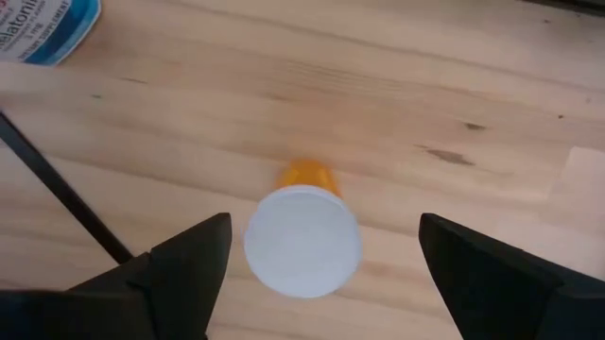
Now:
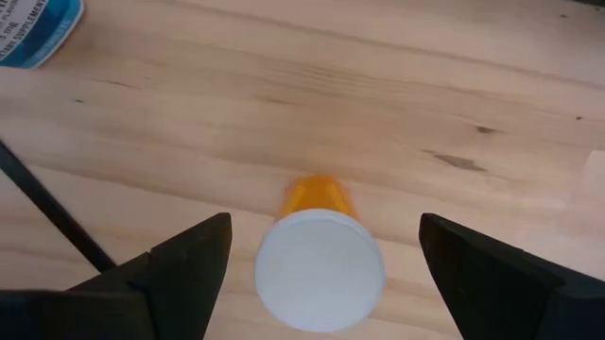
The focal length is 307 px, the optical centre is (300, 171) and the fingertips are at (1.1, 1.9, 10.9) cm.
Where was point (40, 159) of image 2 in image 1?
[56, 150]
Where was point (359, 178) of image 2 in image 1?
[353, 169]
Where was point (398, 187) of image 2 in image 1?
[389, 178]
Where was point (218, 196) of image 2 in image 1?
[219, 185]
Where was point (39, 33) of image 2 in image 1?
[60, 33]
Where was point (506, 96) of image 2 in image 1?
[493, 96]
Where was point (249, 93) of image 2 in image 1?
[253, 90]
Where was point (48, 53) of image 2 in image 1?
[67, 52]
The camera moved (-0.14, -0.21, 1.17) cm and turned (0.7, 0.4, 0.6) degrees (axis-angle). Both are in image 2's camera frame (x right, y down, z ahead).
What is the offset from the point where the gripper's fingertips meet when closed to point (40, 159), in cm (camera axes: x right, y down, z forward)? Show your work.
Same point in image 1: (56, 150)
Lens distortion: small, but there's too little parallax to triangulate reliably
Depth ~ 16.9 cm
Right of the camera ~ -14.5 cm
Down from the camera ~ -0.7 cm
From the fingertips = (right, down, depth) - fingertips = (-14.5, -0.7, 16.9) - (1.1, 1.9, 10.9) = (-15.6, -2.6, 6.0) cm
Would closing now pinch that exact spot? no
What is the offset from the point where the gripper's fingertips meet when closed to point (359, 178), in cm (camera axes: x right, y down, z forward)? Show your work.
Same point in image 1: (353, 169)
Lens distortion: small
With the camera's turn undone = (353, 169) rotated by (-0.7, -0.4, -0.6) degrees = (351, 172)
Disparity in x = 351 - 359 = -8 px, too small to triangulate
Depth ~ 16.3 cm
Right of the camera = (x - centre x) * depth / focal length = (359 - 300) * 16.3 / 307 = 3.1 cm
Down from the camera = (y - centre y) * depth / focal length = (178 - 171) * 16.3 / 307 = 0.4 cm
From the fingertips = (right, down, depth) - fingertips = (3.1, 0.4, 16.3) - (1.1, 1.9, 10.9) = (2.0, -1.5, 5.4) cm
Would closing now pinch that exact spot? no
